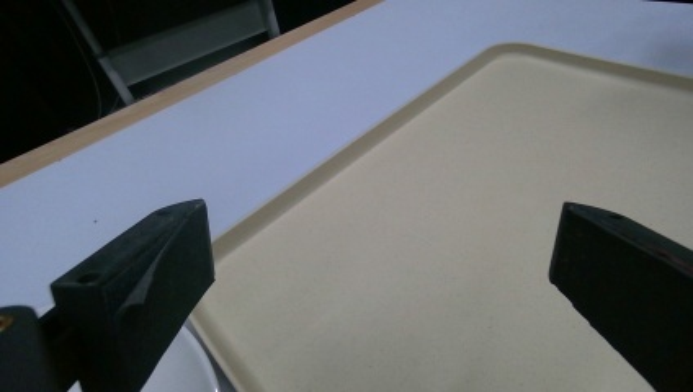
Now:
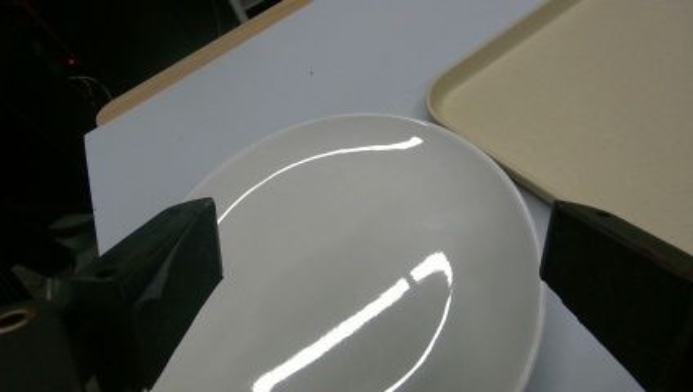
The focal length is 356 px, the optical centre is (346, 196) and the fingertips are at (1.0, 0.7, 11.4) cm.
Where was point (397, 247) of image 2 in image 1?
out of view
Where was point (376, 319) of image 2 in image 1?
out of view
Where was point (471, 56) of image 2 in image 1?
[242, 223]
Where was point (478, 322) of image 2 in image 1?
out of view
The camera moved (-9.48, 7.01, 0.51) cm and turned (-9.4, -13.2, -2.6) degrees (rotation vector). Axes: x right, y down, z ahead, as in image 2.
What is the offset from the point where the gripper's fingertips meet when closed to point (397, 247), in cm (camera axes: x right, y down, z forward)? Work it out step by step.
Match in image 1: out of view, so can't triangulate
Depth ≈ 17.7 cm
Right of the camera = (x - centre x) * depth / focal length = (397 - 346) * 17.7 / 356 = 2.5 cm
Down from the camera = (y - centre y) * depth / focal length = (247 - 196) * 17.7 / 356 = 2.5 cm
Offset = (right, down, depth) - fingertips = (2.5, 2.5, 17.7) - (1.0, 0.7, 11.4) = (1.5, 1.8, 6.3) cm
Between the fingers? no
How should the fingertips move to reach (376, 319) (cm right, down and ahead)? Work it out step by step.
Match in image 1: out of view, so can't triangulate
Depth ≈ 15.8 cm
Right of the camera = (x - centre x) * depth / focal length = (376 - 346) * 15.8 / 356 = 1.3 cm
Down from the camera = (y - centre y) * depth / focal length = (319 - 196) * 15.8 / 356 = 5.5 cm
Offset = (right, down, depth) - fingertips = (1.3, 5.5, 15.8) - (1.0, 0.7, 11.4) = (0.3, 4.8, 4.4) cm
Between the fingers? no
